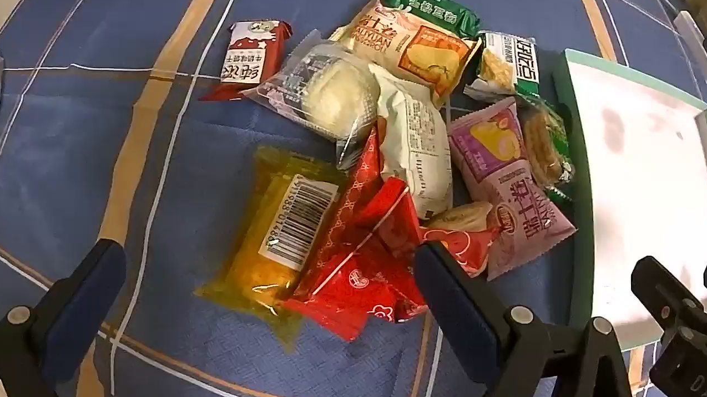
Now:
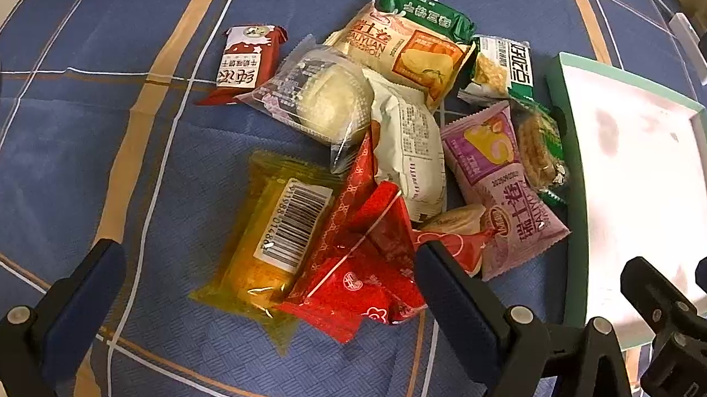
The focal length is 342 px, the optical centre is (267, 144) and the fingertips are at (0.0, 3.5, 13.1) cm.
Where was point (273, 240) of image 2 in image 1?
[279, 237]
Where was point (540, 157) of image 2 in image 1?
[547, 154]
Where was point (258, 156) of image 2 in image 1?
[263, 152]
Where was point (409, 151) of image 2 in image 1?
[416, 147]
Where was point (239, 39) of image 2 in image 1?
[243, 34]
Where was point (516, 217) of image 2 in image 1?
[522, 214]
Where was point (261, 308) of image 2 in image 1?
[265, 305]
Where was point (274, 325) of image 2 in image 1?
[279, 323]
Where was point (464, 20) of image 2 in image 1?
[470, 15]
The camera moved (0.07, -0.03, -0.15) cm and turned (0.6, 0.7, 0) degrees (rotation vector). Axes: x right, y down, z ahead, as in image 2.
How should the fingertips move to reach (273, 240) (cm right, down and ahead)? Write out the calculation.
Match in image 1: (279, 237)
Lens distortion: small
Corrected for the turn = (279, 237) rotated by (-0.6, -0.7, 0) degrees = (275, 241)
Disparity in x = 275 − 273 = 2 px, too small to triangulate
Depth by eye ≈ 16.6 cm
Right of the camera = (x − centre x) × depth ÷ focal length = (273 − 267) × 16.6 ÷ 342 = 0.3 cm
Down from the camera = (y − centre y) × depth ÷ focal length = (240 − 144) × 16.6 ÷ 342 = 4.7 cm
Offset = (right, down, depth) − fingertips = (0.3, 4.7, 16.6) − (0.0, 3.5, 13.1) = (0.3, 1.2, 3.5) cm
Between the fingers? no
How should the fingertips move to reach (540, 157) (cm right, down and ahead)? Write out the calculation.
Match in image 1: (547, 154)
Lens distortion: too large to triangulate
Depth by eye ≈ 15.7 cm
Right of the camera ≈ 16.4 cm
Down from the camera ≈ 0.8 cm
Offset = (right, down, depth) − fingertips = (16.4, 0.8, 15.7) − (0.0, 3.5, 13.1) = (16.4, -2.7, 2.6) cm
Between the fingers? no
